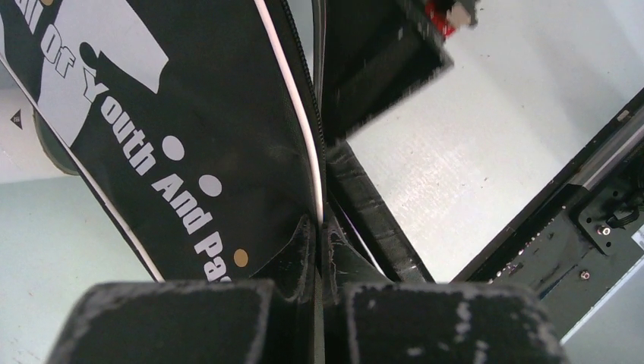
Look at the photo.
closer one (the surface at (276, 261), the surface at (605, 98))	surface at (276, 261)
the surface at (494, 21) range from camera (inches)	12.2
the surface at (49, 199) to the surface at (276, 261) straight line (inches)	11.4
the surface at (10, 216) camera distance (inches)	10.8
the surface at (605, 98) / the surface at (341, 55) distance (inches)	13.6
